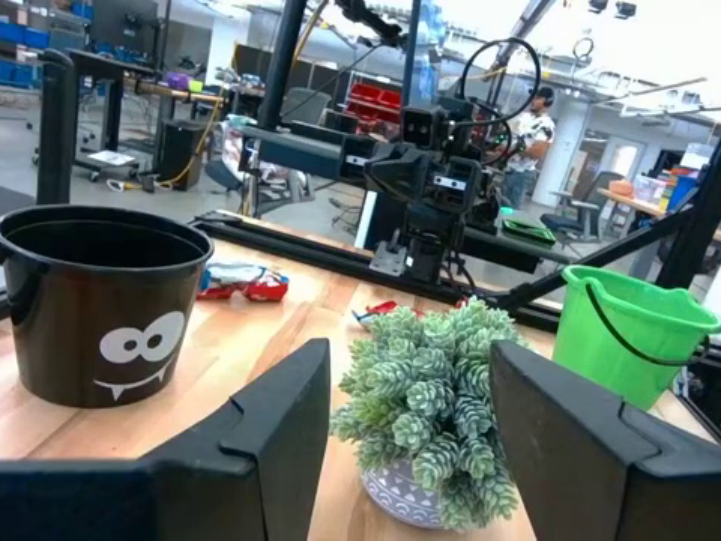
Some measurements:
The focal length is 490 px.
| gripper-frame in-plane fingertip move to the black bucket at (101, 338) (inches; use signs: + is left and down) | (7.5, 3.8) |
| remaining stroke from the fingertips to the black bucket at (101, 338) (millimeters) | 194 |
